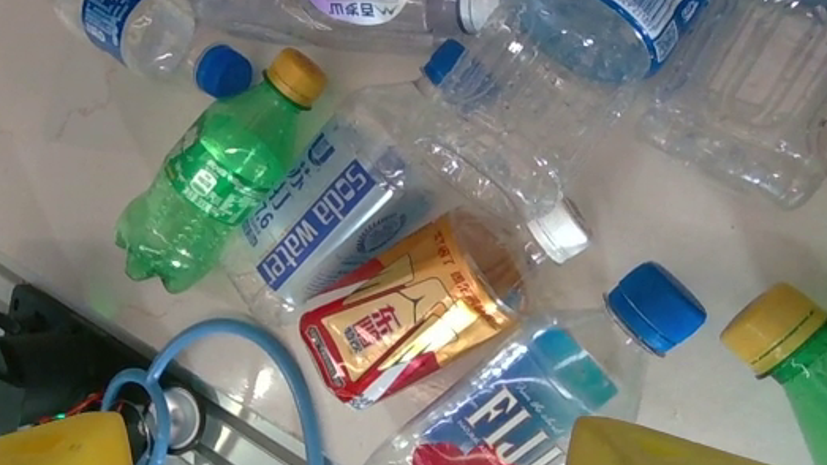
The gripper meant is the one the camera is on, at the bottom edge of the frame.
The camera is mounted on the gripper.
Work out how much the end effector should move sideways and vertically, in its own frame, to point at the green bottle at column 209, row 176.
left: 7.2 cm, then down: 5.3 cm
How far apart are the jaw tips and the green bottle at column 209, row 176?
25.0 cm
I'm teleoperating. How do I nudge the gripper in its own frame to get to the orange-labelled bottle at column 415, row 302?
right: 2.8 cm, then down: 7.5 cm, then forward: 14.9 cm
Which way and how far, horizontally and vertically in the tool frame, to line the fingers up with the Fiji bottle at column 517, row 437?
right: 6.7 cm, then down: 11.1 cm
